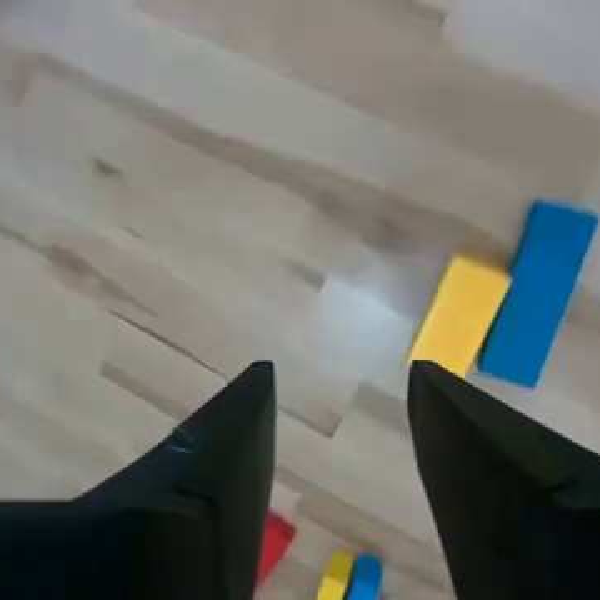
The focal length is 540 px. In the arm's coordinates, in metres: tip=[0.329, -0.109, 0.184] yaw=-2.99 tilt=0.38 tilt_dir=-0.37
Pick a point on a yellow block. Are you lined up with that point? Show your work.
Yellow block: at (474, 285)
Going straight down, the gripper lands at: (438, 277)
Offset right in the picture ≈ 0.017 m
Offset up in the picture ≈ -0.004 m
Picture right, in the arm's axes = (cos(yaw), sin(yaw)) = (cos(-2.99), sin(-2.99)) = (-0.989, -0.151)
Picture up, in the arm's axes = (-sin(yaw), cos(yaw)) = (0.151, -0.989)
Move = offset right × picture right + offset up × picture up = 0.017 × (-0.989, -0.151) + (-0.004) × (0.151, -0.989) = (-0.017, 0.001) m
New position = tip + move = (0.329, -0.109) + (-0.017, 0.001) = (0.312, -0.108) m
Length of the move = √((-0.017)² + 0.001²) = 0.017 m
Lined up (within 0.02 m)? 0.017 < 0.02, so yes
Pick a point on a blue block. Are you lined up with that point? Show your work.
Blue block: at (559, 232)
Going straight down, the gripper lands at: (438, 277)
Offset right in the picture ≈ 0.054 m
Offset up in the picture ≈ 0.022 m
Picture right, in the arm's axes = (cos(yaw), sin(yaw)) = (cos(-2.99), sin(-2.99)) = (-0.989, -0.151)
Picture up, in the arm's axes = (-sin(yaw), cos(yaw)) = (0.151, -0.989)
Move = offset right × picture right + offset up × picture up = 0.054 × (-0.989, -0.151) + 0.022 × (0.151, -0.989) = (-0.050, -0.030) m
New position = tip + move = (0.329, -0.109) + (-0.050, -0.030) = (0.279, -0.139) m
Length of the move = √((-0.050)² + (-0.030)²) = 0.058 m
Lined up (within 0.02 m)? 0.058 ≥ 0.02, so no
